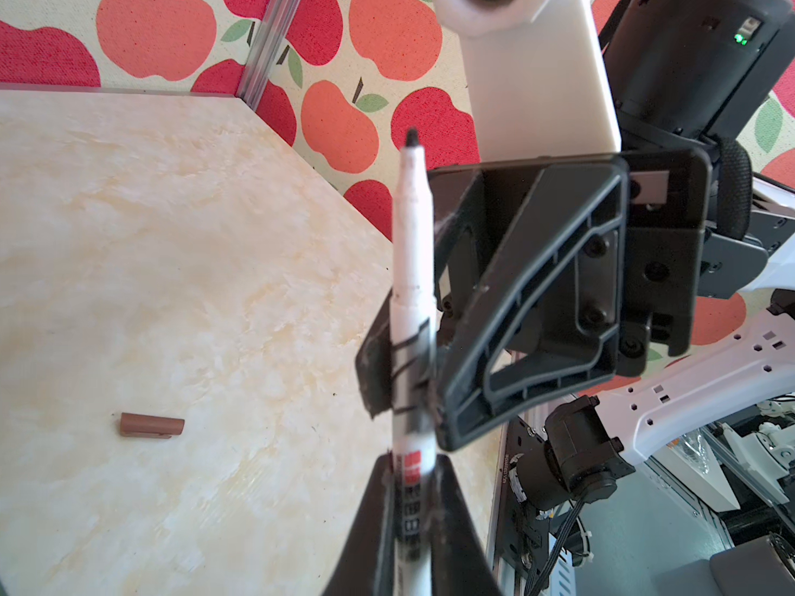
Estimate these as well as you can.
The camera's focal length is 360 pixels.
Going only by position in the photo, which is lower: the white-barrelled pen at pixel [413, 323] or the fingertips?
The fingertips
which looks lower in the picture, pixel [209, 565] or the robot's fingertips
Pixel [209, 565]
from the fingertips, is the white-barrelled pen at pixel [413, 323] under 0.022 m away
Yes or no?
No
